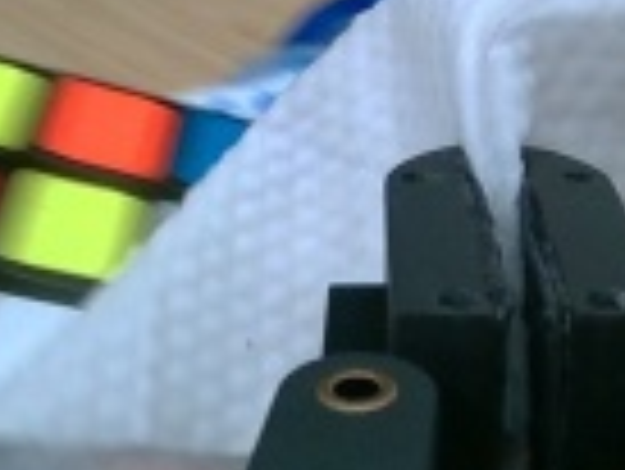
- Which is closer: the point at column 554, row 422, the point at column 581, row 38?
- The point at column 554, row 422
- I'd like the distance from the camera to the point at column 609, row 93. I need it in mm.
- Approximately 106 mm
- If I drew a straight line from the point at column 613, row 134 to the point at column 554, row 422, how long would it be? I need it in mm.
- Approximately 45 mm
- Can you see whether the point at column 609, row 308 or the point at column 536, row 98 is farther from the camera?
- The point at column 536, row 98
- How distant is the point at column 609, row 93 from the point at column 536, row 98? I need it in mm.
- Approximately 9 mm
